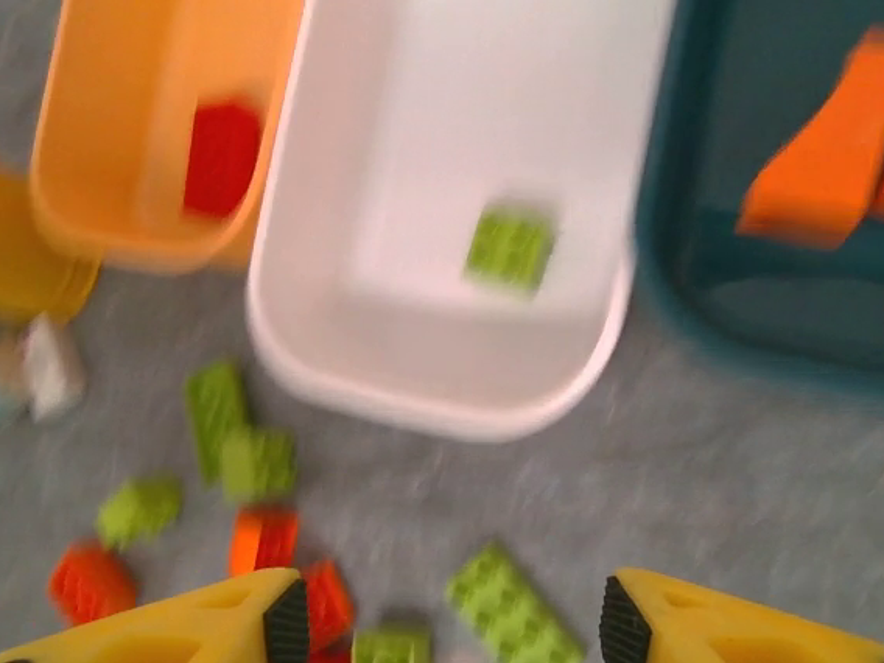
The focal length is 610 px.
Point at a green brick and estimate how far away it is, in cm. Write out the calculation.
Position in the image: (509, 248)
Edges: (474, 237), (549, 257)
Size in pixels = √((549 − 474)² + (257 − 237)²) = 78 px
Real size ≈ 3.5 cm
Depth = focal length × real size ÷ size in pixels = 610 × 3.5 ÷ 78 = 27.4 cm
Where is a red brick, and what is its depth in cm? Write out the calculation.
Position in the image: (224, 154)
Edges: (215, 219), (231, 98)
Size in pixels = √((231 − 215)² + (219 − 98)²) = 122 px
Real size ≈ 6.8 cm
Depth = focal length × real size ÷ size in pixels = 610 × 6.8 ÷ 122 = 34.0 cm
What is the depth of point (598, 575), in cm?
26.7
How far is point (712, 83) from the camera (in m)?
0.26
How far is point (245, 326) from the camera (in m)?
0.35
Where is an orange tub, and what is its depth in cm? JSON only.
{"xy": [119, 140], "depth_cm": 36.7}
